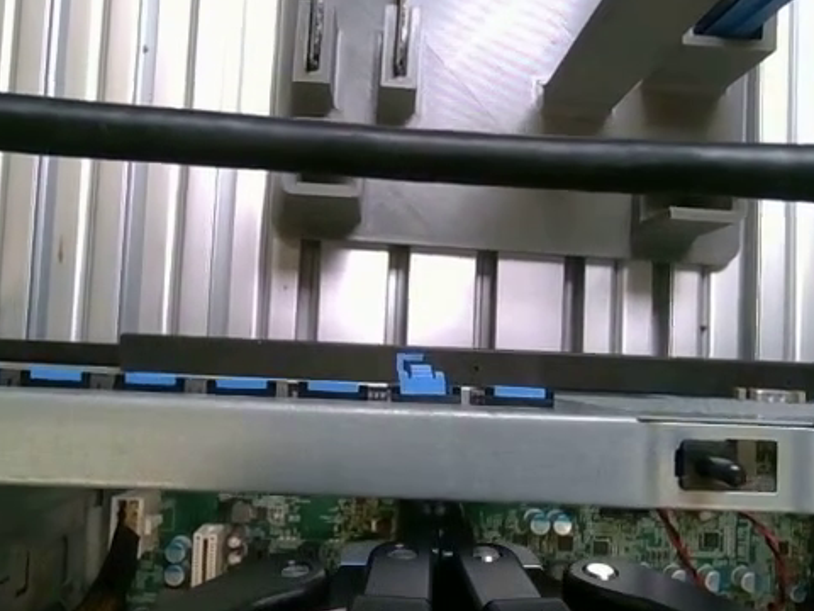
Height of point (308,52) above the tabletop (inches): 1.1
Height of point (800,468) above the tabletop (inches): 6.7
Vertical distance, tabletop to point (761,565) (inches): 0.9
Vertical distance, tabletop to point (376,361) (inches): 0.6
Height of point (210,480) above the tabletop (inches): 6.8
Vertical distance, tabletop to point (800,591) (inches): 0.9
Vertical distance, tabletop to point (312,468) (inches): 6.8
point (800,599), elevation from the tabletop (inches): 0.9
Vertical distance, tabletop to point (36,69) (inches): 0.0
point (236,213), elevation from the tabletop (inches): 0.0
